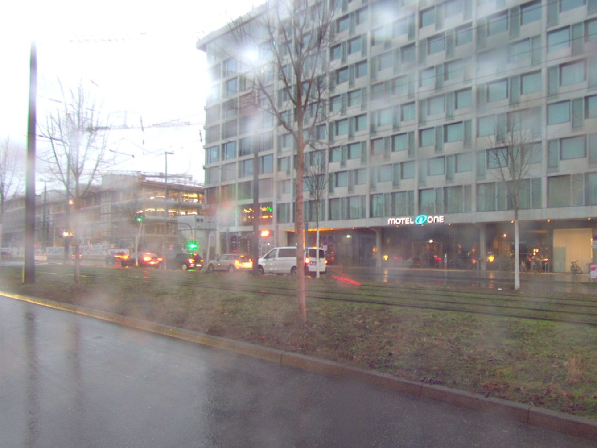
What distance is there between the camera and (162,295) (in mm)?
14089

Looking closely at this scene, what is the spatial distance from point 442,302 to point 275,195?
46356 mm

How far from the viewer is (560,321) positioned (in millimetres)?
7858

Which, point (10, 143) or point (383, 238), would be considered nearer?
point (10, 143)

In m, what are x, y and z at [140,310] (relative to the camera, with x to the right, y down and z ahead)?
(-3.51, 1.89, 10.19)

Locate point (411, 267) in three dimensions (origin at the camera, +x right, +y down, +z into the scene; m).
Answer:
(11.42, 4.29, 43.96)

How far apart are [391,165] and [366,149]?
358 centimetres

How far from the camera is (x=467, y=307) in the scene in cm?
972

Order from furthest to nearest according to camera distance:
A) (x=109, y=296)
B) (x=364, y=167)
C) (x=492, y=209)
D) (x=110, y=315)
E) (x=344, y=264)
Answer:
(x=344, y=264), (x=364, y=167), (x=492, y=209), (x=109, y=296), (x=110, y=315)

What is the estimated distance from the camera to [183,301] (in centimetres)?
1220

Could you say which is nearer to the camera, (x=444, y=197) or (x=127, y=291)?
(x=127, y=291)

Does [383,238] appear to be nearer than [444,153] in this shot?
No

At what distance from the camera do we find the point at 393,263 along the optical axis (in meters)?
55.9

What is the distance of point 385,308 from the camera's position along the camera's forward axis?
9506mm

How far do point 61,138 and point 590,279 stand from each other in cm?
2828

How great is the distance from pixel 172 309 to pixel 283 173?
152 feet

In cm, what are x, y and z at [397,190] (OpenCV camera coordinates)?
(981, -323, 4348)

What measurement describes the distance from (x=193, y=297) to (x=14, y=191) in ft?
48.2

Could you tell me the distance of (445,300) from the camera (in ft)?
38.2

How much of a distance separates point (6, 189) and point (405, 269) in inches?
1337

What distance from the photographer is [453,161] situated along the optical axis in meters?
39.3

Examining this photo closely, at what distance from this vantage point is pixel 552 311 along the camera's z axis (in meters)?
9.08

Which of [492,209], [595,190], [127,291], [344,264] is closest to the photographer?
[127,291]
